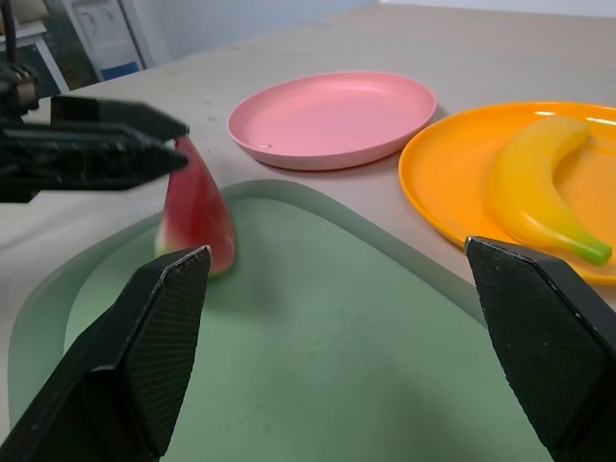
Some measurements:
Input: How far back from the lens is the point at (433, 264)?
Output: The point at (433, 264) lies at roughly 21.2 cm from the camera.
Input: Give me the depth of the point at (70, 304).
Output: The point at (70, 304) sits 22.5 cm from the camera.
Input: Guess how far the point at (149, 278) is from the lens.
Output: From the viewpoint of this photo, the point at (149, 278) is 7.4 cm away.
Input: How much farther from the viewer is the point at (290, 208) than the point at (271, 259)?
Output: In this image, the point at (290, 208) is behind the point at (271, 259) by roughly 3.8 cm.
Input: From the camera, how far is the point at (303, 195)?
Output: Relative to the camera, the point at (303, 195) sits at a depth of 28.2 cm.
